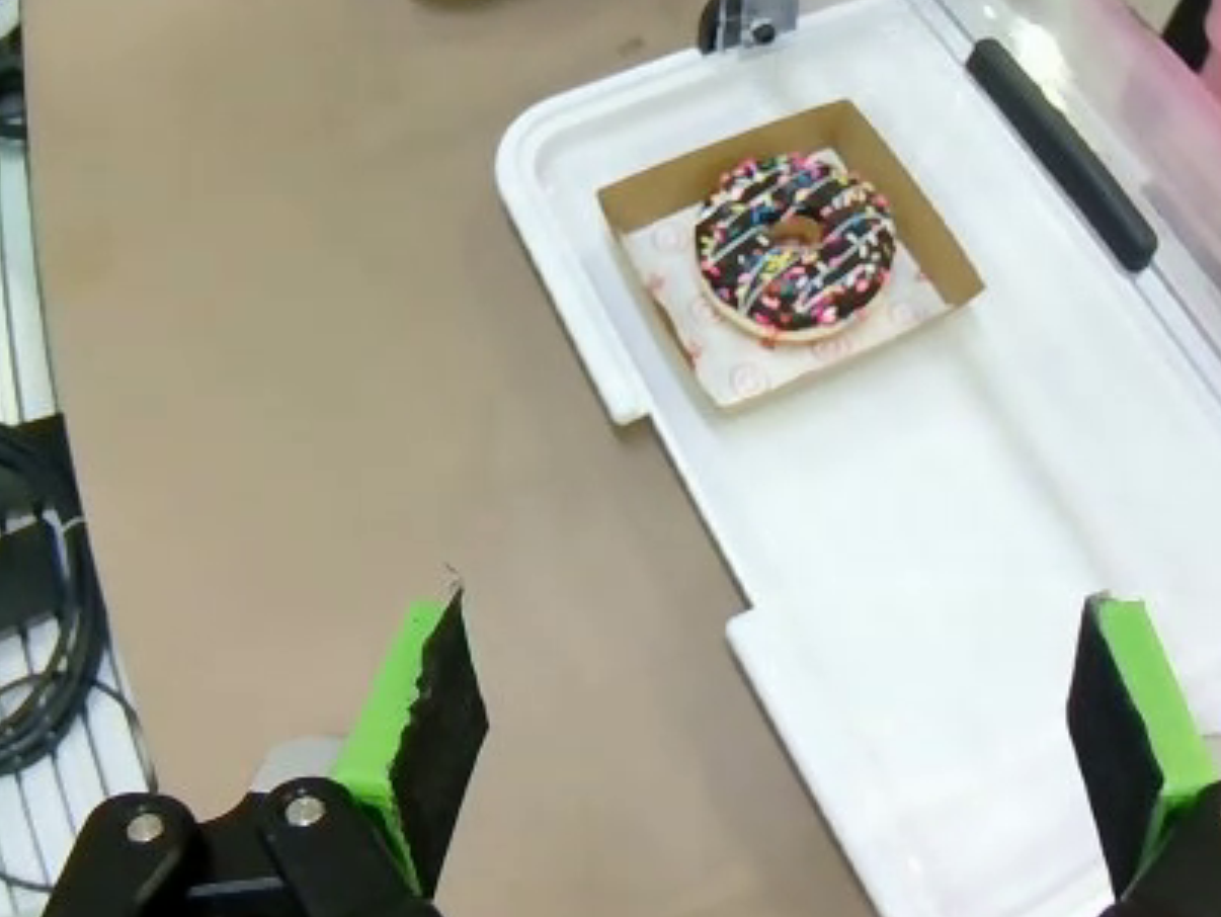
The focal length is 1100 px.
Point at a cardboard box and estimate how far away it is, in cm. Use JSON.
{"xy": [651, 204], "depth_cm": 52.9}
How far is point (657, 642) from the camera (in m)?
0.450
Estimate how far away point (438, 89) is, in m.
0.586
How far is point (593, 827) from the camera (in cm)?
41.0
